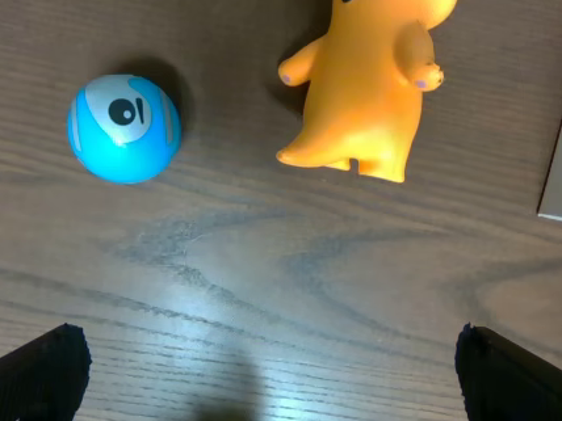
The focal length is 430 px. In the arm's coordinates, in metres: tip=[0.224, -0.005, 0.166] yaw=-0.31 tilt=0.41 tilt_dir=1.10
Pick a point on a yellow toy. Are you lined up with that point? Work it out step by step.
Yellow toy: at (368, 67)
Spot straight below the gripper: (248, 236)
Gap right in the image: about 0.057 m
Gap up in the image: about 0.093 m
Image right, in the arm's axes = (cos(yaw), sin(yaw)) = (cos(-0.31), sin(-0.31)) = (0.952, -0.305)
Image up, in the arm's axes = (-sin(yaw), cos(yaw)) = (0.305, 0.952)
Move = gap right * image right + gap up * image up = 0.057 * (0.952, -0.305) + 0.093 * (0.305, 0.952) = (0.083, 0.071) m
New position = tip + move = (0.224, -0.005) + (0.083, 0.071) = (0.307, 0.066) m
Length of the move = sqrt(0.083^2 + 0.071^2) = 0.109 m
Lined up (within 0.02 m)? 0.109 >= 0.02, so no
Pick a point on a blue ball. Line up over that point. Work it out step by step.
Blue ball: at (124, 121)
Spot straight below the gripper: (248, 236)
Gap right in the image: about -0.062 m
Gap up in the image: about 0.065 m
Image right, in the arm's axes = (cos(yaw), sin(yaw)) = (cos(-0.31), sin(-0.31)) = (0.952, -0.305)
Image up, in the arm's axes = (-sin(yaw), cos(yaw)) = (0.305, 0.952)
Move = gap right * image right + gap up * image up = -0.062 * (0.952, -0.305) + 0.065 * (0.305, 0.952) = (-0.039, 0.081) m
New position = tip + move = (0.224, -0.005) + (-0.039, 0.081) = (0.185, 0.076) m
Length of the move = sqrt((-0.039)^2 + 0.081^2) = 0.090 m
Lined up before the move (within 0.02 m)? 0.090 >= 0.02, so no
